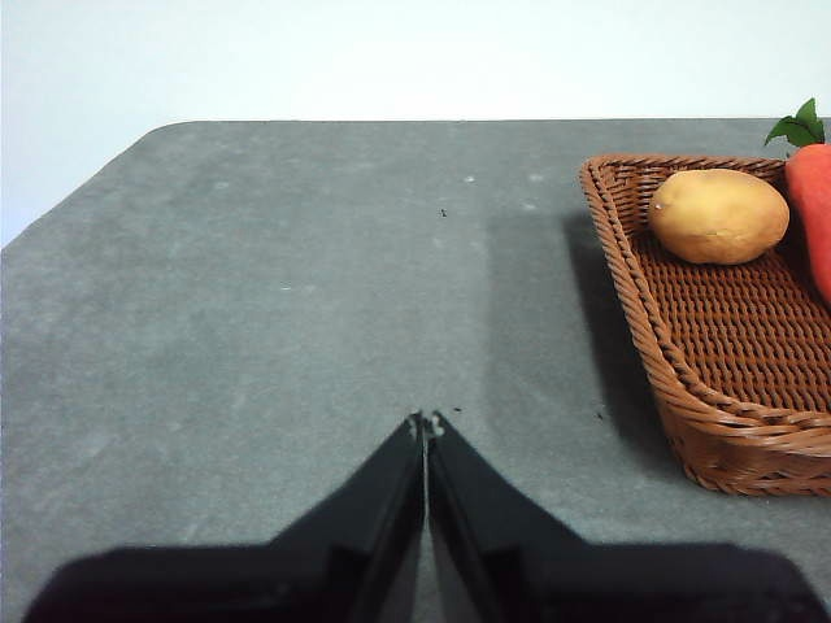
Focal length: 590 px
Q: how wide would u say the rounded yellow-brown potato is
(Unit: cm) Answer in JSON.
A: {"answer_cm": 6.0}
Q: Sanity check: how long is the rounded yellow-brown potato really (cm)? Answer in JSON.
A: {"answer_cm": 8.6}
